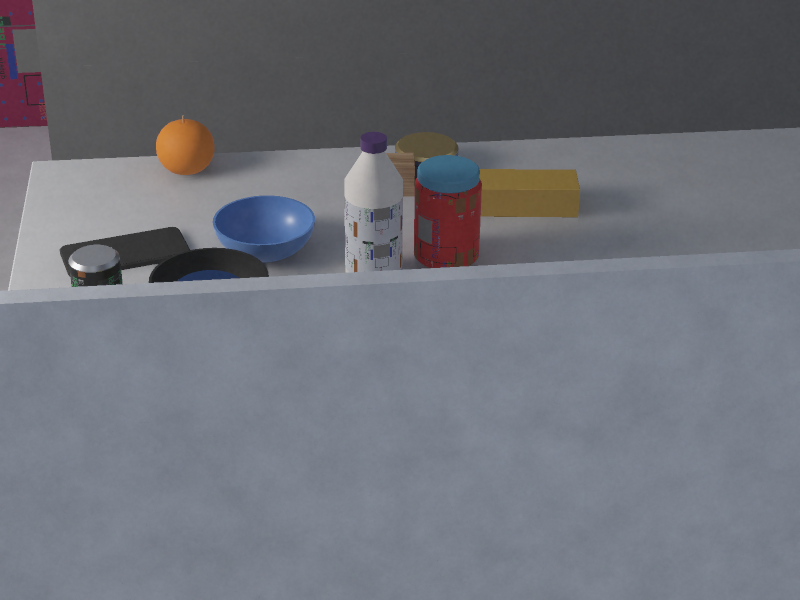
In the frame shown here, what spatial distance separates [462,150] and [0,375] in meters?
0.999

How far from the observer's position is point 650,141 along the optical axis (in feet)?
7.050

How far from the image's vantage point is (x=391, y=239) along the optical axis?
70.13 inches

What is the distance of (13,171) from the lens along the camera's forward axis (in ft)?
12.303

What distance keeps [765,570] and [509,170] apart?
0.701 m

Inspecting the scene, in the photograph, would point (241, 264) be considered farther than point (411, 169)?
No

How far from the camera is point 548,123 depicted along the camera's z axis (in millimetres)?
2464

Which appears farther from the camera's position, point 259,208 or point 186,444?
point 259,208

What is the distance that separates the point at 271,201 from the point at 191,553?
2.116ft

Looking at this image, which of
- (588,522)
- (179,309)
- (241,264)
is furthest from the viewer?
(241,264)

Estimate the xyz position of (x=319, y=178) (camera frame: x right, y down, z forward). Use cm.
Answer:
(-10.7, -16.2, 204.6)

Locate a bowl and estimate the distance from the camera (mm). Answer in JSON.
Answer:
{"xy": [264, 226], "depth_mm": 1915}

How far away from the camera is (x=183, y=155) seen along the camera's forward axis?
79.01 inches

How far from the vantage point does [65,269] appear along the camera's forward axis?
184.3 cm

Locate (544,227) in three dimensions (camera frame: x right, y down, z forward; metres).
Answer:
(0.182, -0.091, 1.940)

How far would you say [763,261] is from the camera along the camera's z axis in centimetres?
128.0

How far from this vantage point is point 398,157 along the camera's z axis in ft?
6.584

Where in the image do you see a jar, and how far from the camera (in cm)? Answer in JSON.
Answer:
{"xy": [447, 212], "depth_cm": 179.7}

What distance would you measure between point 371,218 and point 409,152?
11.78 inches
